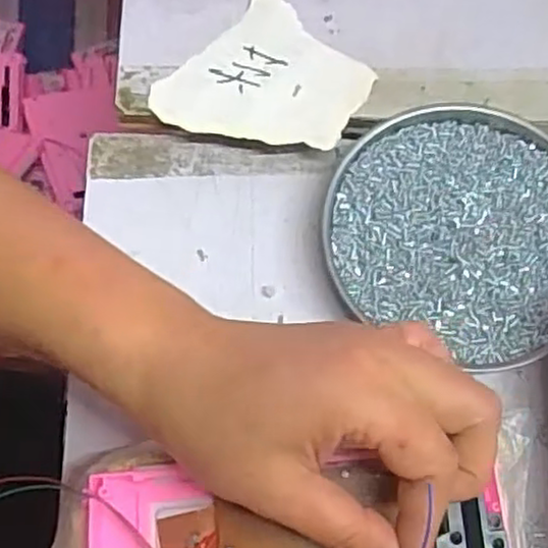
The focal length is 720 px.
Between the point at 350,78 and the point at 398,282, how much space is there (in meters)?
0.11

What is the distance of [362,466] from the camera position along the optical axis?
287mm

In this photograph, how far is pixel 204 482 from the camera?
0.25 m

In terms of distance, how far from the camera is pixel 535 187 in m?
0.36

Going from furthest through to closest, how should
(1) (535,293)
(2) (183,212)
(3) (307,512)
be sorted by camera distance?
1. (2) (183,212)
2. (1) (535,293)
3. (3) (307,512)

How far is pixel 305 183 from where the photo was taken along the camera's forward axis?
0.38 m

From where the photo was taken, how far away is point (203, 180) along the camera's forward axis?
0.38m

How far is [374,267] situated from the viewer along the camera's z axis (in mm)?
351

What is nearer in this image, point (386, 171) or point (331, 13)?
point (386, 171)

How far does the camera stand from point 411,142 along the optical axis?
0.37 metres

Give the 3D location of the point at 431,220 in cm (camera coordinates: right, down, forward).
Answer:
(7.9, -2.7, 36.0)

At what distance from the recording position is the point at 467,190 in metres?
0.36

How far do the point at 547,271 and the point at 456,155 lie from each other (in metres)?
0.08

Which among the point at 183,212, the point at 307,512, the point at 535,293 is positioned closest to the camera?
the point at 307,512

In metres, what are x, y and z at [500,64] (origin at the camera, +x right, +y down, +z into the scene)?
(0.123, -0.113, 0.390)

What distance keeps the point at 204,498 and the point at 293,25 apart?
25.1 centimetres

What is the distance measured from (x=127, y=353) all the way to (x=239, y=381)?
4.4 centimetres

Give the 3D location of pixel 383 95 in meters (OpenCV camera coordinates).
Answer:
(0.058, -0.093, 0.381)

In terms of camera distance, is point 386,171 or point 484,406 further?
point 386,171

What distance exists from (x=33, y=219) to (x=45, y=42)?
110.4cm

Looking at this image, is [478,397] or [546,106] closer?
[478,397]

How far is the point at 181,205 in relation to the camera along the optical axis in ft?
1.23

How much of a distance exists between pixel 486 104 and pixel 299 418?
21.7 centimetres
